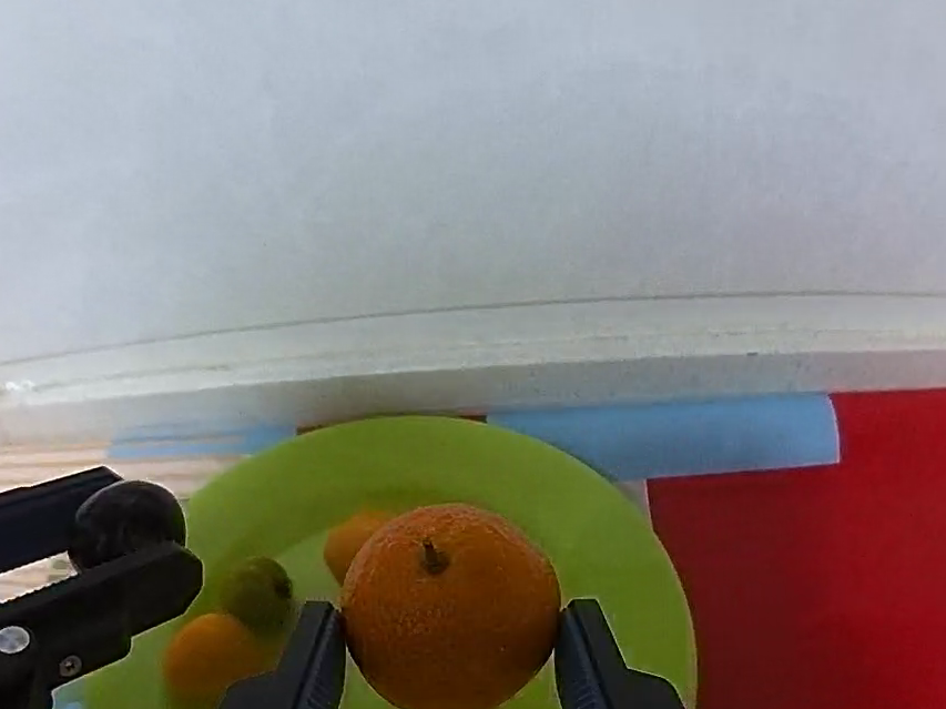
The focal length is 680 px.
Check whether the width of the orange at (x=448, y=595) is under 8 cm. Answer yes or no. Yes
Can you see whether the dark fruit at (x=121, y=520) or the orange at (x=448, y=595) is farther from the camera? The dark fruit
